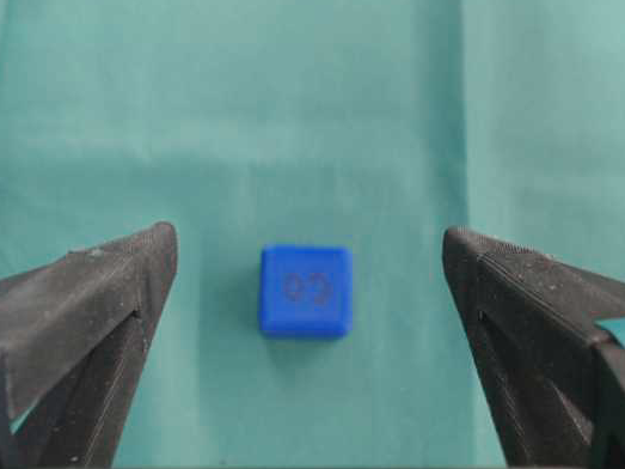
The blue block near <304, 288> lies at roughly 12.6 inches from the camera.
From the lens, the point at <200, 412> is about 13.7 inches away.
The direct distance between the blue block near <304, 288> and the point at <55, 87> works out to 6.6 inches.
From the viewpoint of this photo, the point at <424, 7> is 15.6 inches away.
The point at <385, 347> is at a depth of 14.1 inches.
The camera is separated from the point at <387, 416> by 13.8 inches.
